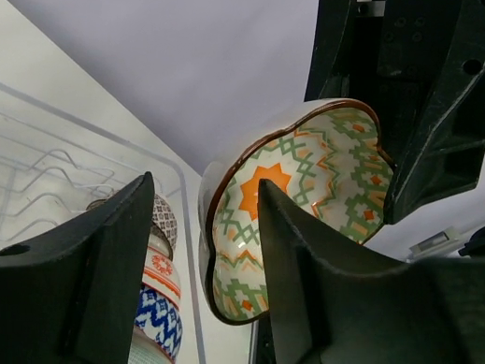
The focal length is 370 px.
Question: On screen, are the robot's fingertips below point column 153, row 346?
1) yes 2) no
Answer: 2

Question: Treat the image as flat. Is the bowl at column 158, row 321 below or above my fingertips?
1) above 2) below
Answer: 2

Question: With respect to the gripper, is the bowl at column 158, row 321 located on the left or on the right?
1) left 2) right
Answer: 1

